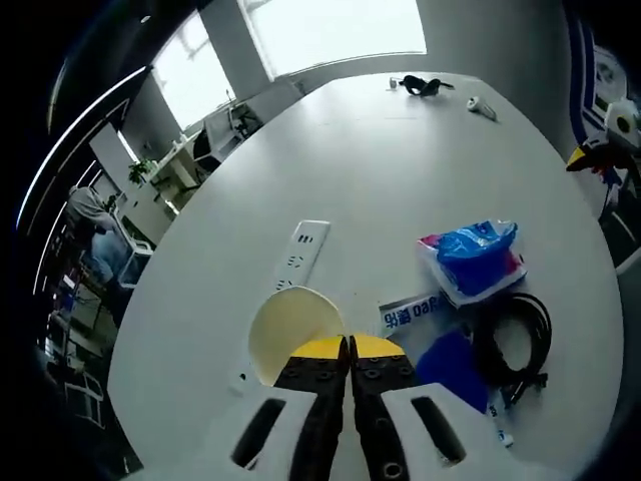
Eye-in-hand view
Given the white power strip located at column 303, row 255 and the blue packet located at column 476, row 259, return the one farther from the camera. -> the white power strip
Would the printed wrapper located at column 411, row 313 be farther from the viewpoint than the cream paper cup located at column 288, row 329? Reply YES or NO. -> YES
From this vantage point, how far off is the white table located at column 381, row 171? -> It's 39.4 centimetres away.
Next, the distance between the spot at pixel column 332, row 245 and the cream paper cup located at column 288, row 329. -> Looks like 19.9 centimetres.
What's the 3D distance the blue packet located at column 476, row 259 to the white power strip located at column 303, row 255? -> Just about 23.7 centimetres.
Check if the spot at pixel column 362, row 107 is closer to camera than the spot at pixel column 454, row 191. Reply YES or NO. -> NO
